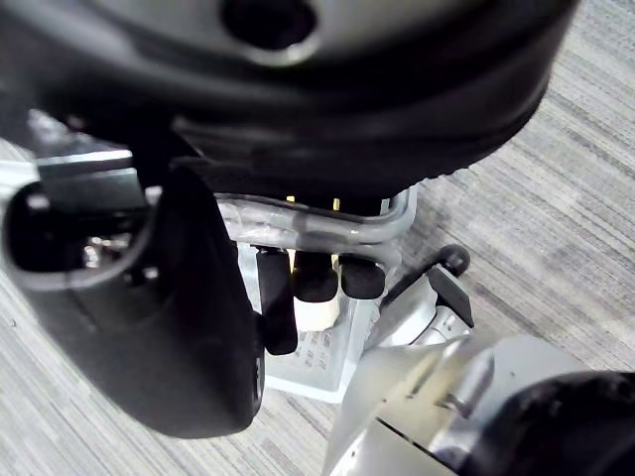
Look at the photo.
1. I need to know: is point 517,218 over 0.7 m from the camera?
No.
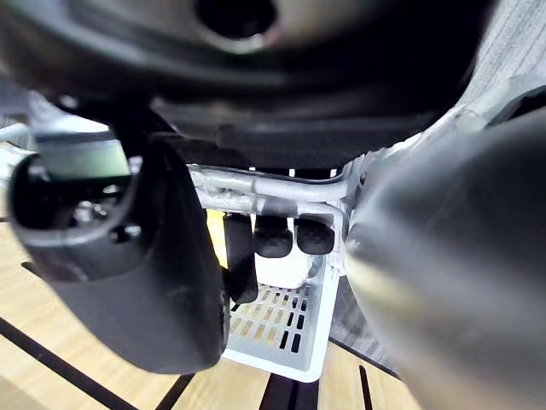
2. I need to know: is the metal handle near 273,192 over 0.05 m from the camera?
Yes.
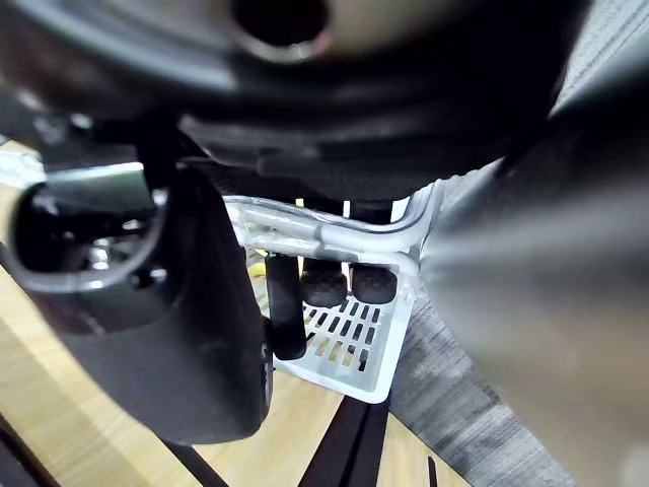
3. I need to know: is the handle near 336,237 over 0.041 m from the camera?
Yes.
